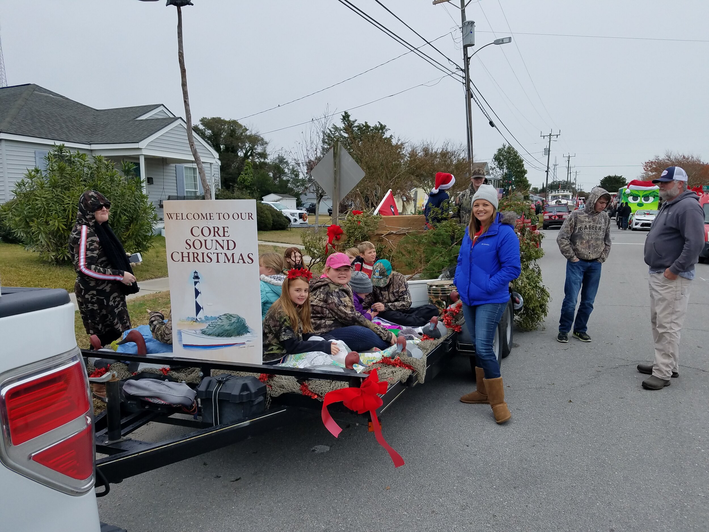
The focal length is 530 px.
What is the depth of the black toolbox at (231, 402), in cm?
306.6
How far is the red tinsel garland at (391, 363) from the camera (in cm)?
378.3
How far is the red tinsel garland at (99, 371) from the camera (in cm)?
360.7
